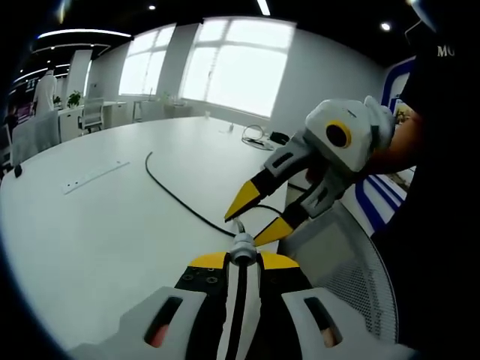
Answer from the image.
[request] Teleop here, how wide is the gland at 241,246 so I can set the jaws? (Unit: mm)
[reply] around 20 millimeters
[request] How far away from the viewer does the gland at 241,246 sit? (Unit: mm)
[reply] around 114 millimeters
